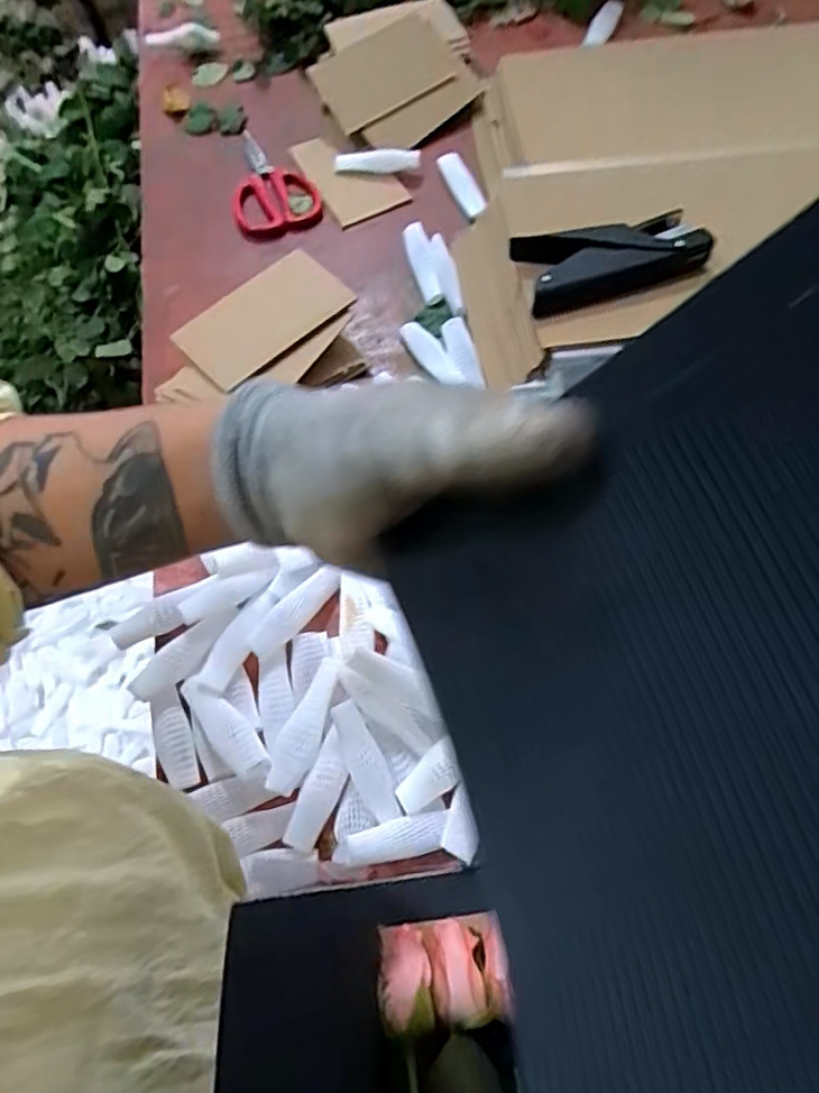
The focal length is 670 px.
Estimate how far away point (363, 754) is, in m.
0.410
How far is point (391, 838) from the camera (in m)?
0.388
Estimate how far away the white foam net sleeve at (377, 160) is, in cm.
68.6
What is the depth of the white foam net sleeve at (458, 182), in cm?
67.0
